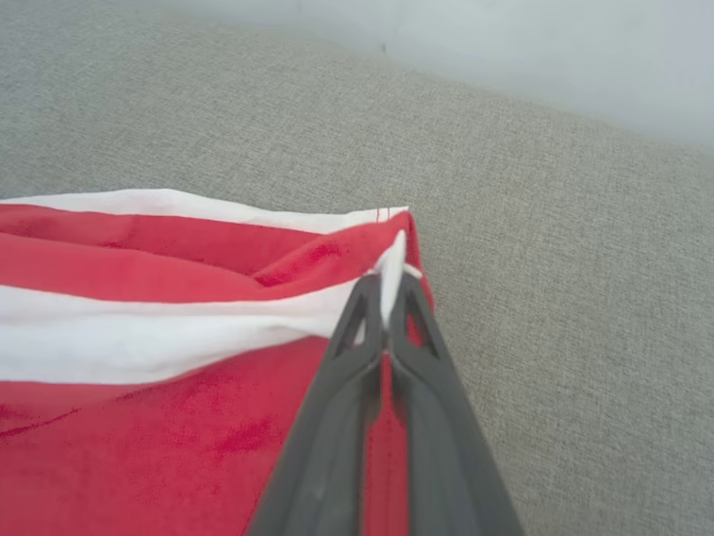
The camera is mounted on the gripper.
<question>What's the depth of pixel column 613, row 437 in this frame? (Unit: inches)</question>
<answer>~7.0 inches</answer>
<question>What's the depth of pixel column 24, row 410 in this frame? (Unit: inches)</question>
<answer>~6.9 inches</answer>
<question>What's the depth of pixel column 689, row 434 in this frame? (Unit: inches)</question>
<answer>~6.9 inches</answer>
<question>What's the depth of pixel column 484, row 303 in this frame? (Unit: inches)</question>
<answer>~8.2 inches</answer>
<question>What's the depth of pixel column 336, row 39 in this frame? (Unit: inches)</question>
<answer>~18.8 inches</answer>
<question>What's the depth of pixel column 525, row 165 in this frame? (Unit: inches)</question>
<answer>~10.2 inches</answer>
